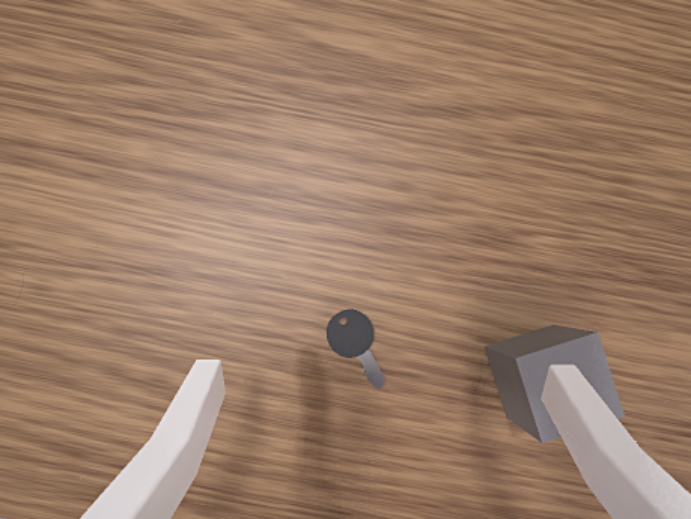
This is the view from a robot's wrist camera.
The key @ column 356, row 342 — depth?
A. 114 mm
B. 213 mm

B

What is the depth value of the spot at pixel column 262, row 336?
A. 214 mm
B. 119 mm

A

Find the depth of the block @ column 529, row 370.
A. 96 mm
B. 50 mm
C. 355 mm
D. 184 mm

D

